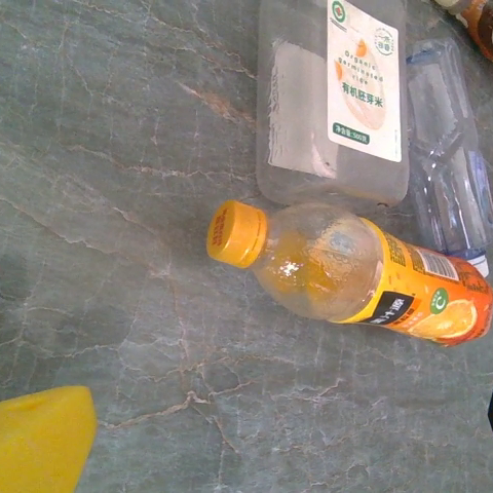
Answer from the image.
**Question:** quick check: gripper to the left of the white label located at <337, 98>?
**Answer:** yes

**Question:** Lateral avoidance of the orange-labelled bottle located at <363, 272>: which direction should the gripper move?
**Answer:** left

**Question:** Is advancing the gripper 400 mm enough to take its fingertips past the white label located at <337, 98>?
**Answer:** yes

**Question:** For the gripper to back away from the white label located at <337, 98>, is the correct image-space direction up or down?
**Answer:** down

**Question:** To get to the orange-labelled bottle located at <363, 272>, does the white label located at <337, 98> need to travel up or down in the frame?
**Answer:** down

